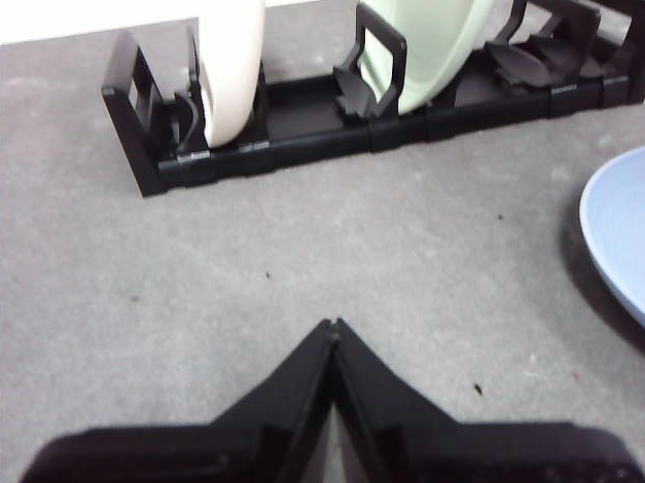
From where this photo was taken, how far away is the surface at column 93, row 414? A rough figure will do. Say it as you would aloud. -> Twenty-one centimetres
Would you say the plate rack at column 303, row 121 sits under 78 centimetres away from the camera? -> Yes
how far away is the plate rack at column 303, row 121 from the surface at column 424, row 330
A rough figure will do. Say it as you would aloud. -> Twenty-three centimetres
